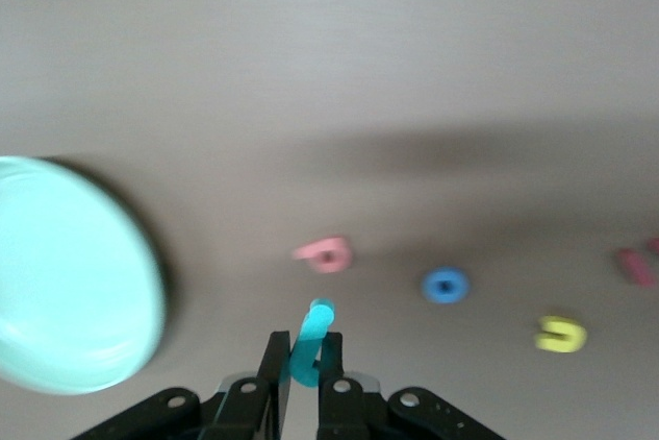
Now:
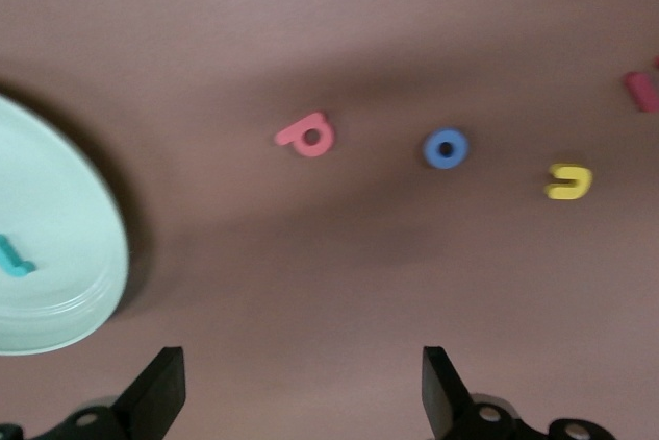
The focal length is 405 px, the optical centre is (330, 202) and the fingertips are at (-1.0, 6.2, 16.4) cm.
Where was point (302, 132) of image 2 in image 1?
[319, 252]
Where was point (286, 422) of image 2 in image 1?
out of view
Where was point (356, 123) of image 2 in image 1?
[371, 250]
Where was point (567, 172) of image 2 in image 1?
[561, 327]
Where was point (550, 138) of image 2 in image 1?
[546, 293]
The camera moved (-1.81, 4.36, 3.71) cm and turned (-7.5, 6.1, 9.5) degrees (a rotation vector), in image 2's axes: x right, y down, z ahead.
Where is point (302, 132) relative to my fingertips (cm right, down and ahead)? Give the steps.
Same point in image 1: (319, 252)
Lens distortion: small
Corrected for the turn = (319, 252) rotated by (7.5, -6.1, -9.5) degrees = (280, 204)
Disparity in y = 204 − 132 = 72 px
Pixels from centre = 204 − 202 = 2 px
Depth = (focal length × move down − pixels from centre × move ahead) ÷ disparity = (405 × 4.36 − 2 × 3.71) ÷ 72 = (1765.8 − 7.42) ÷ 72 = 1758.38 ÷ 72 = 24.4 cm
Right of the camera = (x − centre x) × depth ÷ focal length = (302 − 330) × 24.4 ÷ 405 = -1.7 cm
Down from the camera = (y − centre y) × depth ÷ focal length = (132 − 202) × 24.4 ÷ 405 = -4.2 cm
Offset = (right, down, depth) − fingertips = (-1.7, -4.2, 24.4) − (-1.0, 6.2, 16.4) = (-0.7, -10.4, 8.0) cm
If I closed now, would that point be between the fingertips? no
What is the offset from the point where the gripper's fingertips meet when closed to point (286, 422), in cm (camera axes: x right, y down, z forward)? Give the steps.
Same point in image 1: out of view, so can't triangulate
Depth ≈ 36.1 cm
Right of the camera ≈ -3.9 cm
Down from the camera ≈ 19.8 cm
Offset = (right, down, depth) − fingertips = (-3.9, 19.8, 36.1) − (-1.0, 6.2, 16.4) = (-2.9, 13.6, 19.7) cm
If I closed now, would that point be between the fingertips? no
